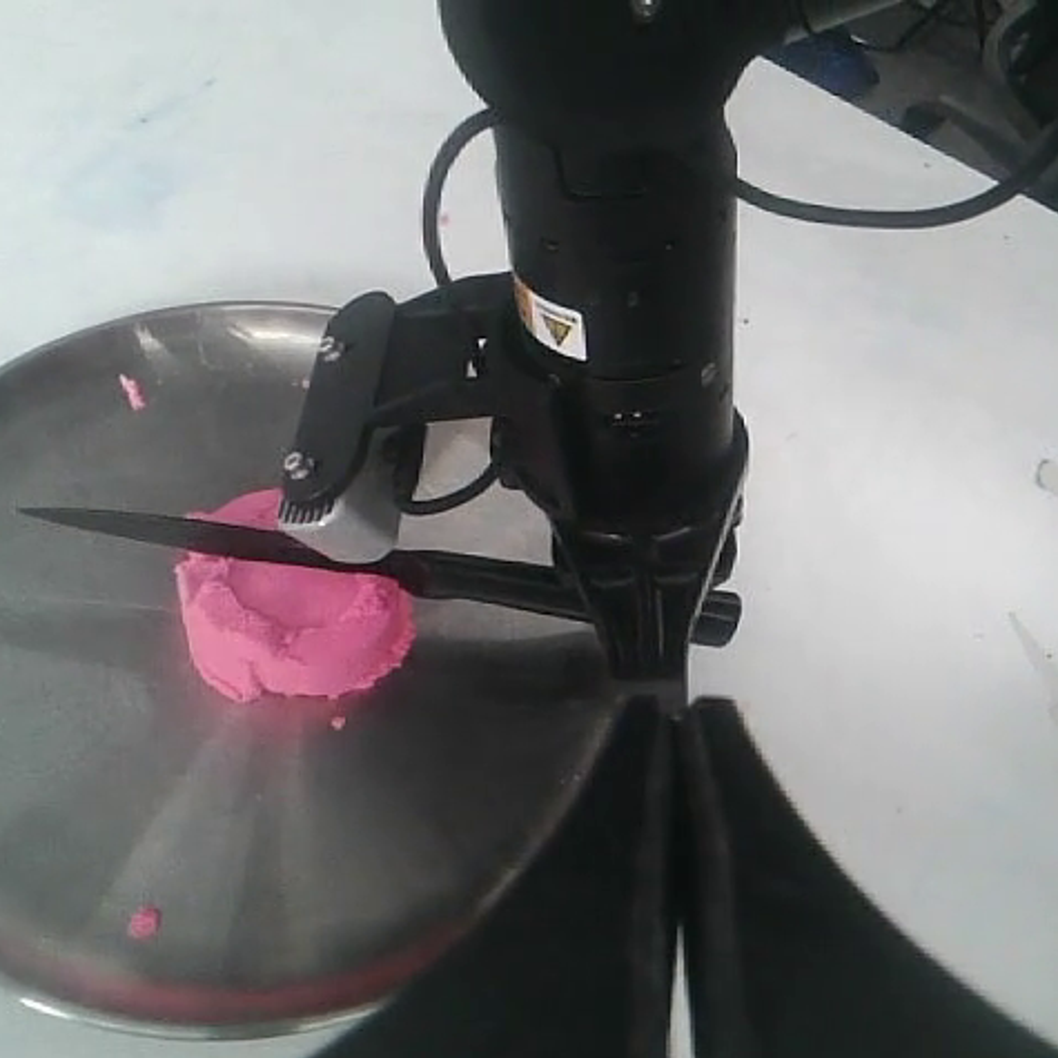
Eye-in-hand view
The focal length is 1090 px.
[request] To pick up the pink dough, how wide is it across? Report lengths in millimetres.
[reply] 38 millimetres
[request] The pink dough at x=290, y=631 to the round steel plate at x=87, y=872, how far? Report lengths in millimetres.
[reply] 85 millimetres
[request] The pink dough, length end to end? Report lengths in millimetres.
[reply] 70 millimetres
